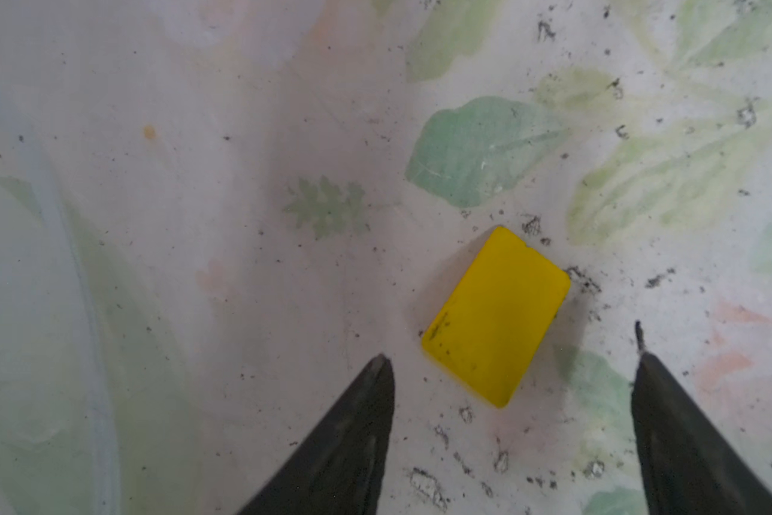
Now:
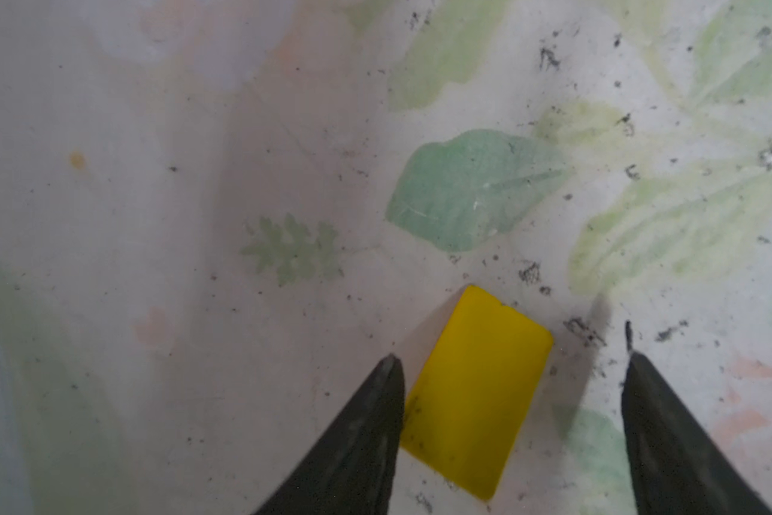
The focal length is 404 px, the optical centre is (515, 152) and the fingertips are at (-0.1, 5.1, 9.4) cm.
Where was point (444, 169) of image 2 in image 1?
[455, 133]
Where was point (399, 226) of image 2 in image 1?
[417, 185]
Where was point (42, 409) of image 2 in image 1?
[123, 348]
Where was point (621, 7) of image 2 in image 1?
out of view
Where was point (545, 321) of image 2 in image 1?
[554, 263]
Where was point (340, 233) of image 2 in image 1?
[367, 192]
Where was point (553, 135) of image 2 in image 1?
[551, 100]
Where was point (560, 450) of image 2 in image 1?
[561, 388]
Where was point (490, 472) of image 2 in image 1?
[506, 385]
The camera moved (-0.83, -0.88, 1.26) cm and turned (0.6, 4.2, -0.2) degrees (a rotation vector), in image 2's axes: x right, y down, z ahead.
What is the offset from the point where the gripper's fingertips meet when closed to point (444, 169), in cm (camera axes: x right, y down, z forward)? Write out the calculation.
In image 1: (455, 133)
Lens distortion: small
Without the rotation = (455, 133) rotated by (-0.6, -4.2, 0.2) degrees = (424, 137)
Shift in y = 137 - 169 = -32 px
Pixels from centre = 137 - 152 = -15 px
Depth = (focal length * move down - pixels from centre * move ahead) / shift = (404 * (-0.88) - (-15) * 1.26) / (-32) = (-355.52 - (-18.9)) / (-32) = -336.62 / (-32) = 10.5 cm
Right of the camera = (x - centre x) * depth / focal length = (444 - 515) * 10.5 / 404 = -1.8 cm
Down from the camera = (y - centre y) * depth / focal length = (169 - 152) * 10.5 / 404 = 0.4 cm
Offset = (right, down, depth) - fingertips = (-1.8, 0.4, 10.5) - (-0.1, 5.1, 9.4) = (-1.7, -4.7, 1.1) cm
Between the fingers? no
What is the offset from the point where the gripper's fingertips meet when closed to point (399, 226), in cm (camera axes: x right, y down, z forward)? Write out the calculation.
In image 1: (417, 185)
Lens distortion: small
Without the rotation = (417, 185) rotated by (-0.6, -4.2, 0.2) degrees = (385, 190)
Shift in y = 190 - 226 = -36 px
Pixels from centre = 190 - 152 = 38 px
Depth = (focal length * move down - pixels from centre * move ahead) / shift = (404 * (-0.88) - 38 * 1.26) / (-36) = (-355.52 - 47.88) / (-36) = -403.4 / (-36) = 11.2 cm
Right of the camera ≈ -3.2 cm
Down from the camera ≈ 1.9 cm
Offset = (right, down, depth) - fingertips = (-3.2, 1.9, 11.2) - (-0.1, 5.1, 9.4) = (-3.1, -3.2, 1.8) cm
Between the fingers? no
